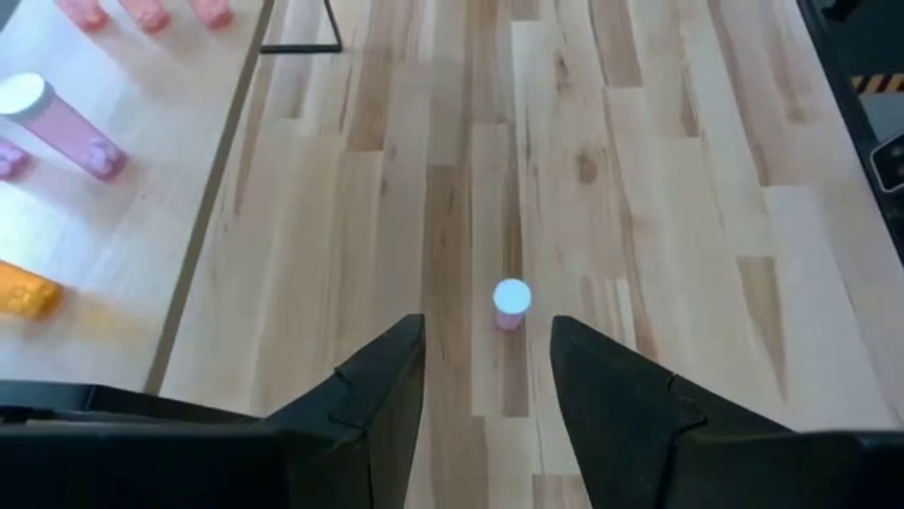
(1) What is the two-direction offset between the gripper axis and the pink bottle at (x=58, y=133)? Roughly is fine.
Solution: 12 in to the left; 1 in up
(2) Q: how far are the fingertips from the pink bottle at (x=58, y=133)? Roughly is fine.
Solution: Approximately 16 in
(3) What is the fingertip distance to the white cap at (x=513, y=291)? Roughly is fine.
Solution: Approximately 9 in
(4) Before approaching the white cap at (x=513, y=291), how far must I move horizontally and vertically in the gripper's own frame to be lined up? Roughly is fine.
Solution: 1 in to the right; 3 in down
